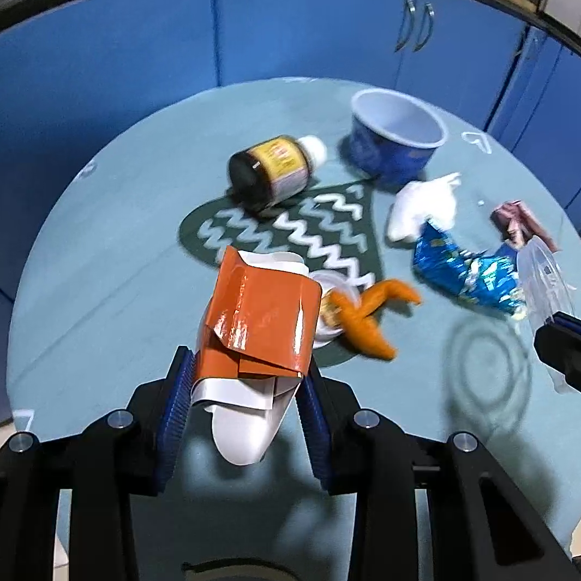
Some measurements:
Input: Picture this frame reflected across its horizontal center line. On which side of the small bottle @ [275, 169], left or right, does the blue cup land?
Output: right
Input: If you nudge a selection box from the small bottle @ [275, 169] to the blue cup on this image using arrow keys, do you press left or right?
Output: right
